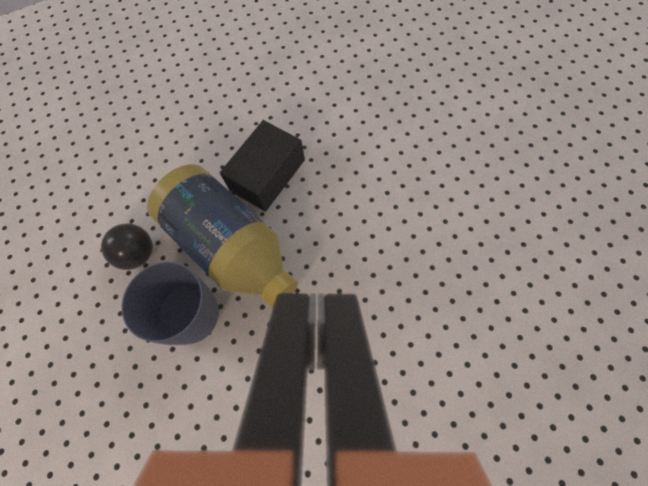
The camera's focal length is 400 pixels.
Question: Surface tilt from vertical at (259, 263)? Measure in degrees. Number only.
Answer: 54

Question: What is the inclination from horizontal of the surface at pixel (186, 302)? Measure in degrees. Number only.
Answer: 0

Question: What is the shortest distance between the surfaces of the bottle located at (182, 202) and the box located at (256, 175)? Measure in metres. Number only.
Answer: 0.006

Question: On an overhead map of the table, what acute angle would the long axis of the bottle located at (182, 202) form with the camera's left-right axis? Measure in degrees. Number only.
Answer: 44

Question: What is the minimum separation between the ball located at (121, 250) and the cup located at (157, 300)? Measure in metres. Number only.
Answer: 0.033

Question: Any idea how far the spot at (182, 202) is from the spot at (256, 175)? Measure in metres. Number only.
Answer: 0.073

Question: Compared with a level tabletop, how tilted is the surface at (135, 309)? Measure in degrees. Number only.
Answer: 87

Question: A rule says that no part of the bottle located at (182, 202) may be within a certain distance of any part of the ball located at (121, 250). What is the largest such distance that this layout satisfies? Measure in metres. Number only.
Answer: 0.013

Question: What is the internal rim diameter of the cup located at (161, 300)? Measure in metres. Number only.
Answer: 0.060

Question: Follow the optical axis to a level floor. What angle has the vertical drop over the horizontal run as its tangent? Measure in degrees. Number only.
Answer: 69

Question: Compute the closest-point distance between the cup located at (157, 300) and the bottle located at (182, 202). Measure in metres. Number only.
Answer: 0.006

